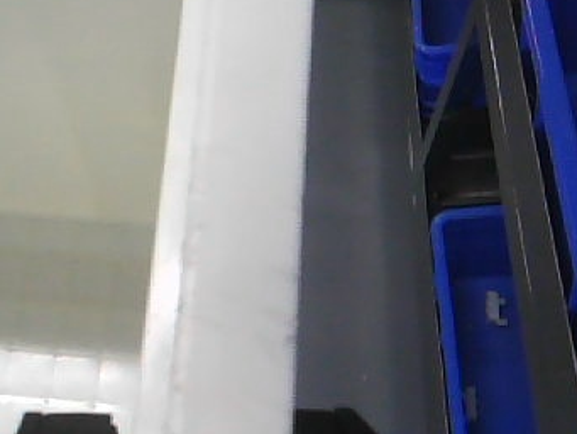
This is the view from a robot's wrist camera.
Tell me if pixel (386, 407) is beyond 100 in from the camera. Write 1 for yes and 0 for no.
0
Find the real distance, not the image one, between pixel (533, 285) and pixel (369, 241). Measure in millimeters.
about 665 mm
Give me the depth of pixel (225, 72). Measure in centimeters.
about 11.3 cm
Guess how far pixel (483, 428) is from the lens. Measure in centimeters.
about 106.4 cm
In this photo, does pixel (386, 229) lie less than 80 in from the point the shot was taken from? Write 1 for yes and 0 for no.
1
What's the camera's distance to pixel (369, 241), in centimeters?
about 143.5 cm
